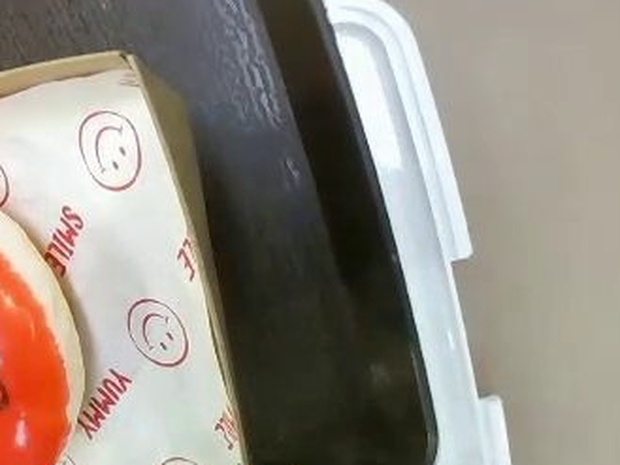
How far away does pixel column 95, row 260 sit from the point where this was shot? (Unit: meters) 0.15 m.
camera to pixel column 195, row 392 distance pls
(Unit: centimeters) Maybe 16 cm.
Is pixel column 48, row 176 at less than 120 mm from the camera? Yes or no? No
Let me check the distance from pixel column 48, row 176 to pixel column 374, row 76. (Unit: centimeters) Close to 31 cm.
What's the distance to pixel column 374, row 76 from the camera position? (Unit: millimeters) Its depth is about 426 mm.
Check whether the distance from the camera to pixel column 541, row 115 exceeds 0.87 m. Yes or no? No
